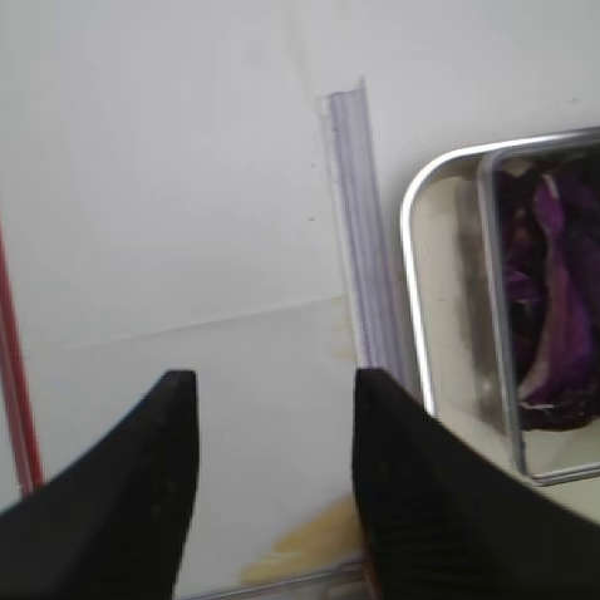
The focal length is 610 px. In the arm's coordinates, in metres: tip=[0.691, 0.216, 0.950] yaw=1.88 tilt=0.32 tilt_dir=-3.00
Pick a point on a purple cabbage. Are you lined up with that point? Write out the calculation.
Purple cabbage: pixel (586, 303)
Going straight down, the gripper lands at: (251, 313)
Gap right in the image ≈ 0.138 m
Gap up in the image ≈ 0.007 m
Image right, in the arm's axes = (cos(yaw), sin(yaw)) = (cos(1.88), sin(1.88)) = (-0.304, 0.953)
Image up, in the arm's axes = (-sin(yaw), cos(yaw)) = (-0.953, -0.304)
Move = gap right × image right + gap up × image up = 0.138 × (-0.304, 0.953) + 0.007 × (-0.953, -0.304) = (-0.049, 0.129) m
Target = tip + move = (0.691, 0.216) + (-0.049, 0.129) = (0.642, 0.345) m
Distance to move = √((-0.049)² + 0.129²) = 0.138 m
Lined up (within 0.02 m)? 0.138 ≥ 0.02, so no
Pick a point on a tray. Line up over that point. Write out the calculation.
Tray: pixel (413, 239)
Going straight down, the gripper lands at: (251, 313)
Gap right in the image ≈ 0.075 m
Gap up in the image ≈ 0.034 m
Image right, in the arm's axes = (cos(yaw), sin(yaw)) = (cos(1.88), sin(1.88)) = (-0.304, 0.953)
Image up, in the arm's axes = (-sin(yaw), cos(yaw)) = (-0.953, -0.304)
Move = gap right × image right + gap up × image up = 0.075 × (-0.304, 0.953) + 0.034 × (-0.953, -0.304) = (-0.055, 0.061) m
Target = tip + move = (0.691, 0.216) + (-0.055, 0.061) = (0.636, 0.277) m
Distance to move = √((-0.055)² + 0.061²) = 0.082 m
Already lined up (within 0.02 m)? 0.082 ≥ 0.02, so no
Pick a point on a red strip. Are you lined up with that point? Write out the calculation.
Red strip: pixel (3, 325)
Going straight down, the gripper lands at: (251, 313)
Gap right in the image ≈ -0.113 m
Gap up in the image ≈ -0.004 m
Image right, in the arm's axes = (cos(yaw), sin(yaw)) = (cos(1.88), sin(1.88)) = (-0.304, 0.953)
Image up, in the arm's axes = (-sin(yaw), cos(yaw)) = (-0.953, -0.304)
Move = gap right × image right + gap up × image up = -0.113 × (-0.304, 0.953) + (-0.004) × (-0.953, -0.304) = (0.038, -0.106) m
Target = tip + move = (0.691, 0.216) + (0.038, -0.106) = (0.729, 0.110) m
Distance to move = √(0.038² + (-0.106)²) = 0.113 m
Lined up (within 0.02 m)? 0.113 ≥ 0.02, so no
